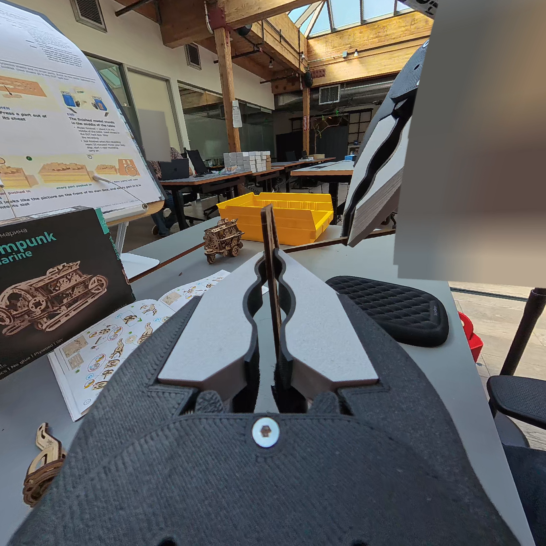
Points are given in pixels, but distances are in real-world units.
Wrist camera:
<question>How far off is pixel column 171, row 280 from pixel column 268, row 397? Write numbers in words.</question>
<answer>three hundred thirty-nine millimetres</answer>
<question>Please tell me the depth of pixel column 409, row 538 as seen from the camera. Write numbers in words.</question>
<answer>thirty-seven millimetres</answer>
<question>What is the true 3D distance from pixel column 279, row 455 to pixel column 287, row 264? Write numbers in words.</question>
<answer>eighty-two millimetres</answer>
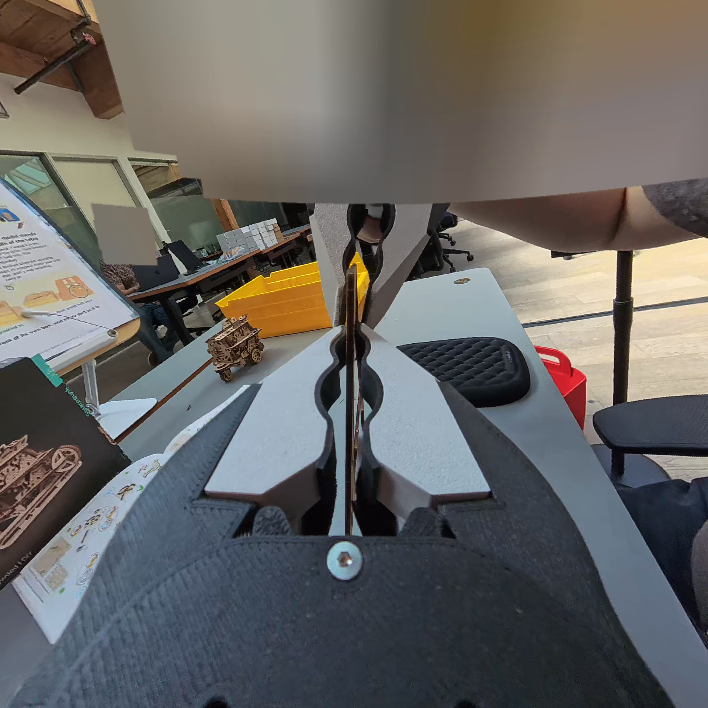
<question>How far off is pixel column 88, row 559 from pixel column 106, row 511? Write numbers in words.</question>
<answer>forty-eight millimetres</answer>
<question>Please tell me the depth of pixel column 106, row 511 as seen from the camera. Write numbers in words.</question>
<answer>three hundred three millimetres</answer>
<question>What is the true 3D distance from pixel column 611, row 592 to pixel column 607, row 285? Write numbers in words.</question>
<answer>two thousand four hundred sixty-three millimetres</answer>
